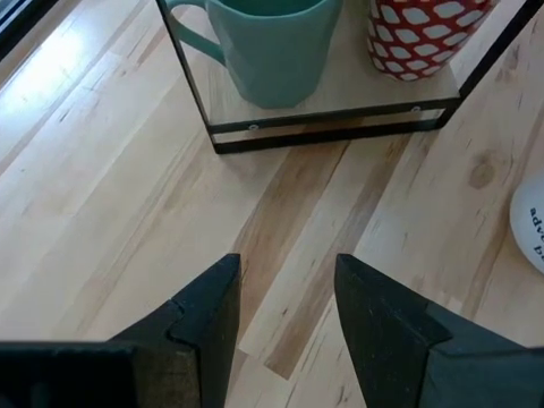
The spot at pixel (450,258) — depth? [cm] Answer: 28.8 cm.
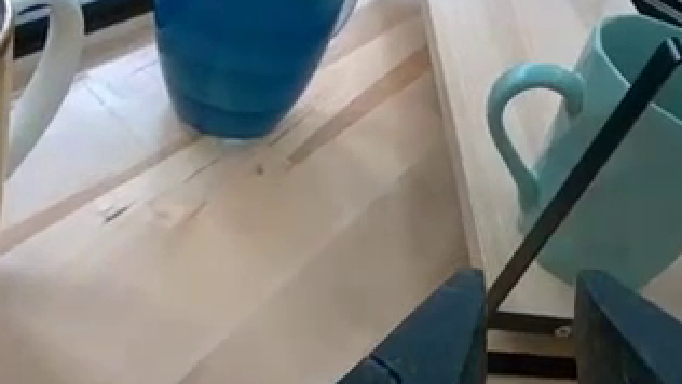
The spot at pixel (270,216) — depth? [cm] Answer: 34.9 cm.
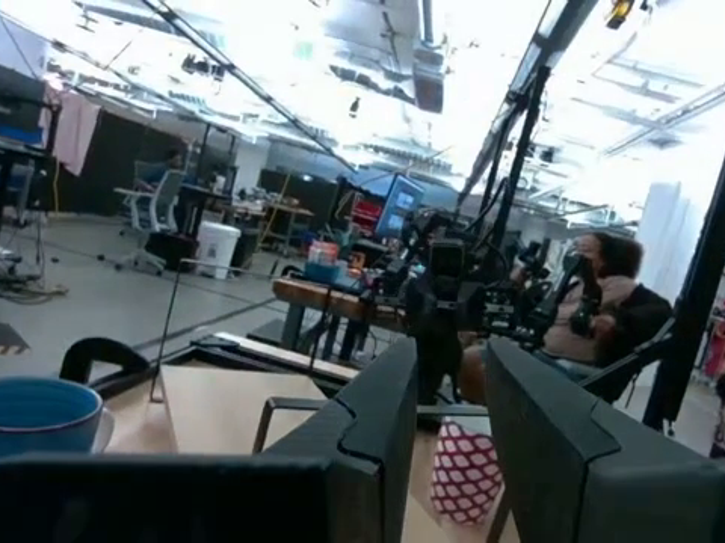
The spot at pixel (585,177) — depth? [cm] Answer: 488.3 cm.
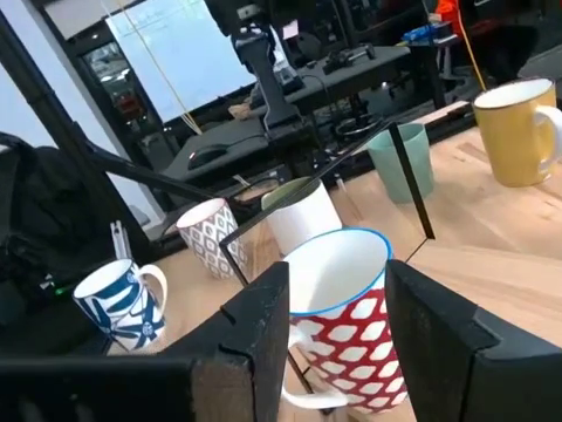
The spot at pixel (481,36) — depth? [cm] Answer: 232.2 cm.
